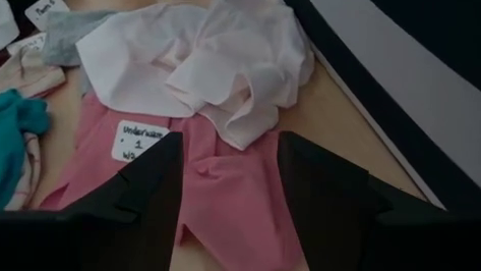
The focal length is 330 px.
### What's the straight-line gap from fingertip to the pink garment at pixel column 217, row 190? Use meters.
0.141 m

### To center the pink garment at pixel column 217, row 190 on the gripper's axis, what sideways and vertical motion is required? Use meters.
right 0.002 m, down 0.096 m

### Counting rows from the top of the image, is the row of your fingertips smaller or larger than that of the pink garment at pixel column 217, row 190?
smaller

